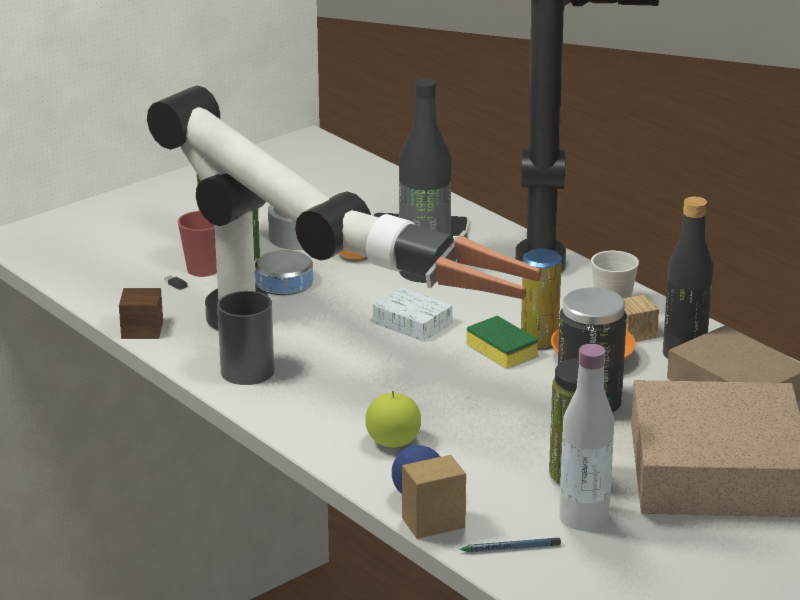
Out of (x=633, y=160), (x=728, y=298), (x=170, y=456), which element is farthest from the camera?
(x=633, y=160)

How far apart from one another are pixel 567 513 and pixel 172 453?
1.297 meters

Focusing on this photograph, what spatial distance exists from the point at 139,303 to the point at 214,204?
180 mm

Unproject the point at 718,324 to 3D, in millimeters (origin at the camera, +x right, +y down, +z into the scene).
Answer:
(451, 35, 2882)

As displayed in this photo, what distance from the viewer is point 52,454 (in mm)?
3402

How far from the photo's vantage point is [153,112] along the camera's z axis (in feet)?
9.149

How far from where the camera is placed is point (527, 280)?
9.104 ft

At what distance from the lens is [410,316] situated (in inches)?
111.94

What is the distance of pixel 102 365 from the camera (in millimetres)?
3403

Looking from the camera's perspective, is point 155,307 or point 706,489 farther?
point 155,307

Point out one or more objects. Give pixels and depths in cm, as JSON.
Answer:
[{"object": "block", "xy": [641, 318], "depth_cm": 282.2}, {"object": "cup", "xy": [615, 272], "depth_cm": 285.9}]

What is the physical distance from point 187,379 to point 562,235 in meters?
2.585

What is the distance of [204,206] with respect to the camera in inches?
110.03

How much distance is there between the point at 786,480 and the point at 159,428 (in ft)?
4.641

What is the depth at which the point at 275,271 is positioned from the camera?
2953 millimetres

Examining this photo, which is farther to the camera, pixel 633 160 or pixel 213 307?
pixel 633 160

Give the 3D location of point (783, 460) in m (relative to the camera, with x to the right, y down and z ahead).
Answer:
(0.459, 0.192, 2.439)

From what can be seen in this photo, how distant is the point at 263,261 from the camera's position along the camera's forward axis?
2.981 m
